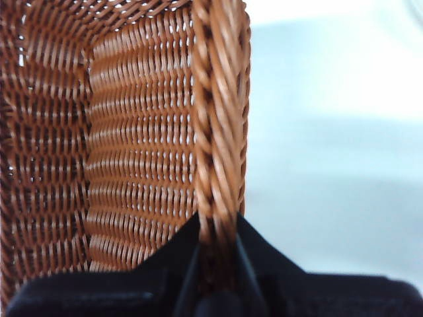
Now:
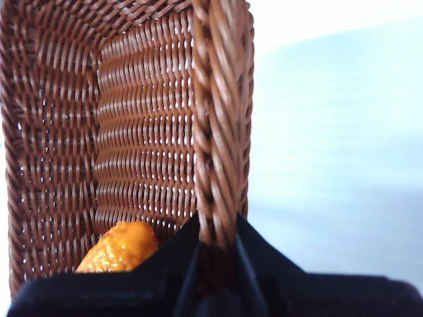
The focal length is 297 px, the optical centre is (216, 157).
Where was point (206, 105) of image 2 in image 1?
moved
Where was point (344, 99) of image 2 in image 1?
hidden
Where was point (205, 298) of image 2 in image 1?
on the gripper
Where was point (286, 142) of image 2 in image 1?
hidden
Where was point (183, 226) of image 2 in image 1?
on the gripper
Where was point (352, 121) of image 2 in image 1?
hidden
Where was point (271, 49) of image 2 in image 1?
out of view
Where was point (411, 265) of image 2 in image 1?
[266, 172]
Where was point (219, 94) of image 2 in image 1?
moved
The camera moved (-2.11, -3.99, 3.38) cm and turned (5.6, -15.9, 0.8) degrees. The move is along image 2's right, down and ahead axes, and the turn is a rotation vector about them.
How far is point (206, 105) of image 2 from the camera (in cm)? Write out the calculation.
Same point in image 1: it moved, so can't triangulate
Estimated depth: about 10.3 cm
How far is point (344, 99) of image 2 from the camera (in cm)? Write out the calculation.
Same point in image 1: hidden, so can't triangulate
Estimated depth: about 29.1 cm
